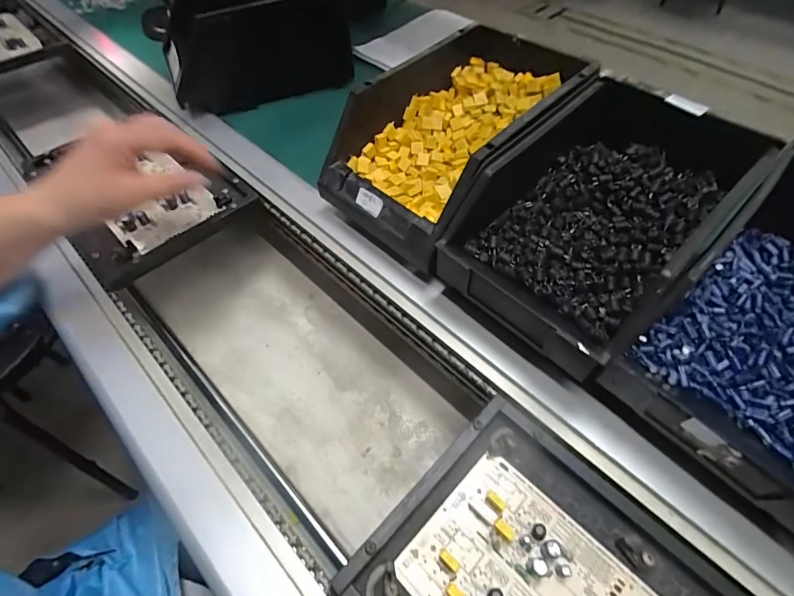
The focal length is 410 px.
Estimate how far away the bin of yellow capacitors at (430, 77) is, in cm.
41.2
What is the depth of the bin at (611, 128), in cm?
33.0
